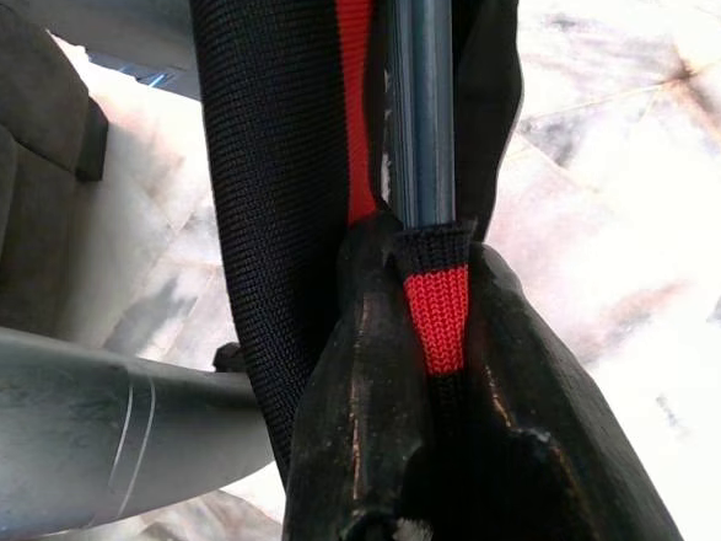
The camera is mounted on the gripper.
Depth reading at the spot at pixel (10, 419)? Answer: 7.2in
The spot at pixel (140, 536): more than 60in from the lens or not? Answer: no
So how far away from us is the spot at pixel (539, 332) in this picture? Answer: 2.5in
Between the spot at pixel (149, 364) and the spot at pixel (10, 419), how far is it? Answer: 3.3in
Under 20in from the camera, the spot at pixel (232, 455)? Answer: yes
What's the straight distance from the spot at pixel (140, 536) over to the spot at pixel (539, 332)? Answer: 33.7in
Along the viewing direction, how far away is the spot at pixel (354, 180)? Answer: 3.9in
